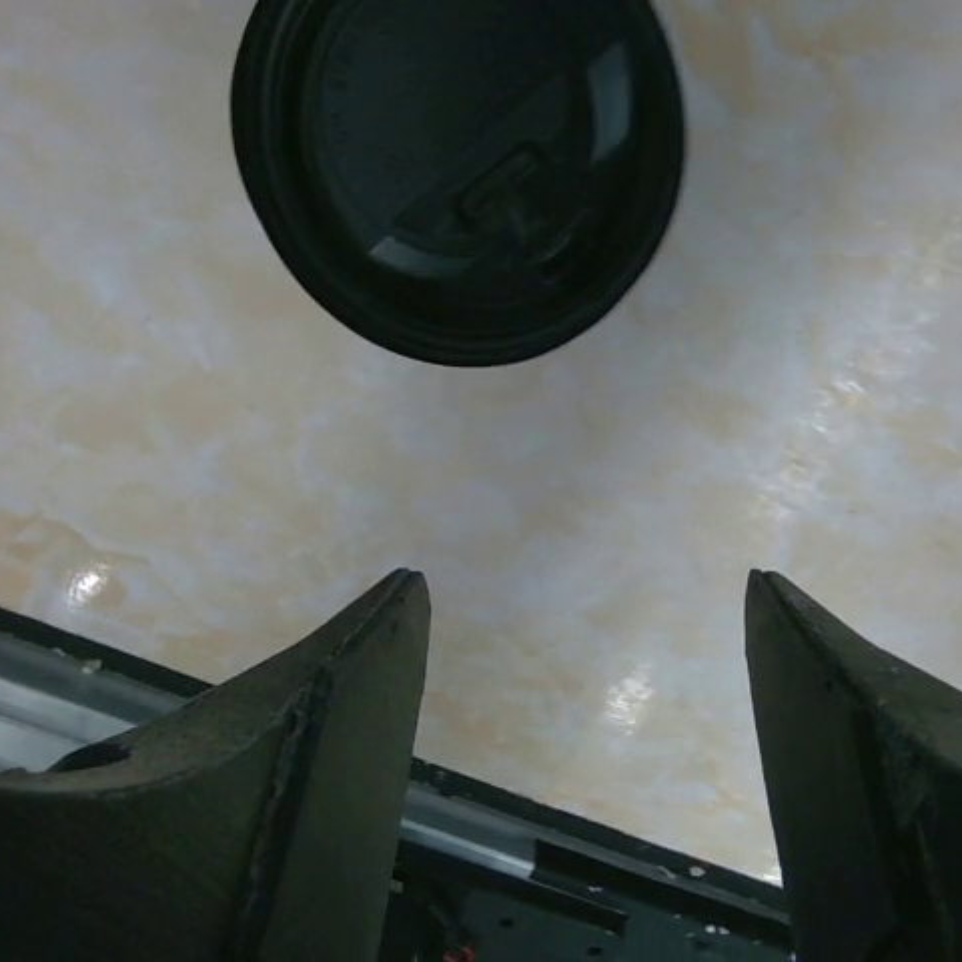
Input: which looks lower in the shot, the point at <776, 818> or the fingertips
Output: In the shot, the point at <776, 818> appears lower than the fingertips.
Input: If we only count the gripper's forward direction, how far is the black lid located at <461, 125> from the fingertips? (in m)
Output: About 0.102 meters, forward only.
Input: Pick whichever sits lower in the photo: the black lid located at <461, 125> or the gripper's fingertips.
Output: The gripper's fingertips are lower in the photo.
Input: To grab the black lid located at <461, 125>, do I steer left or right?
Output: The black lid located at <461, 125>? left.
